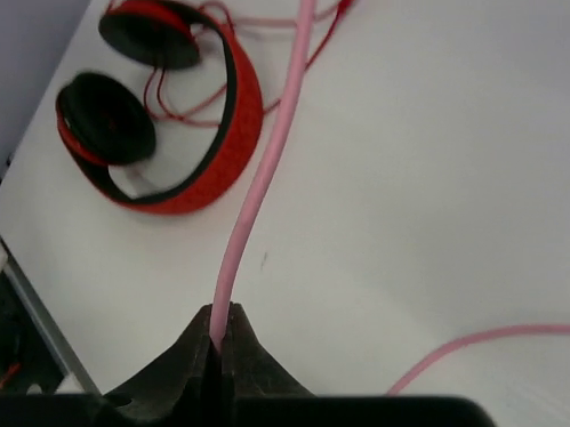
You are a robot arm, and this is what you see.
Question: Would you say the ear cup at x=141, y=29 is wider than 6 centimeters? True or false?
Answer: True

